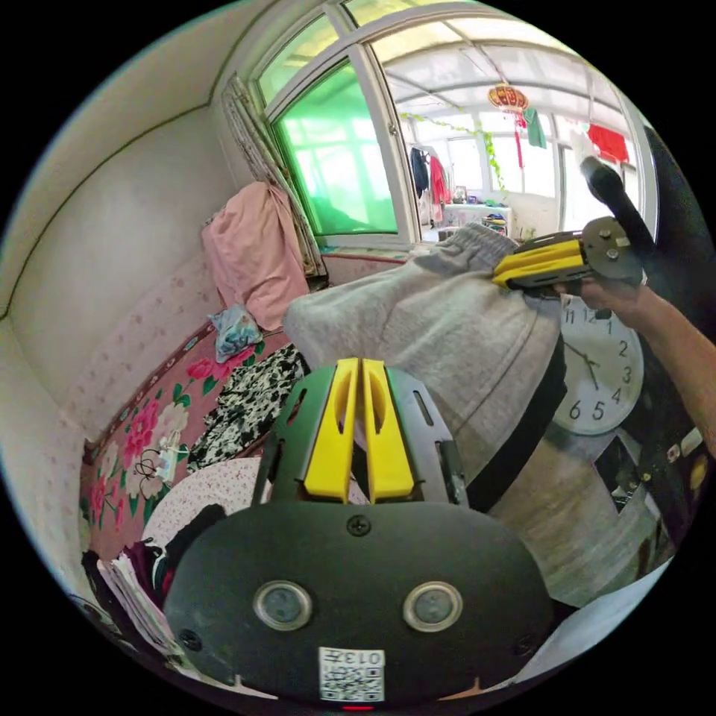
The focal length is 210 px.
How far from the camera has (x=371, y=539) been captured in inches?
1.69

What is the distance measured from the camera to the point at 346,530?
0.045 metres

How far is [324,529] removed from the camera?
4.5cm

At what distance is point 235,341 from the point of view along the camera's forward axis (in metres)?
1.675

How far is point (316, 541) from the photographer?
0.042 m

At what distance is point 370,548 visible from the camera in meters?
0.041

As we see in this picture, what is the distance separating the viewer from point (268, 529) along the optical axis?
0.142 feet

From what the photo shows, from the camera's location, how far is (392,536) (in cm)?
4.3

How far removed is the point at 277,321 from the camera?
5.810ft
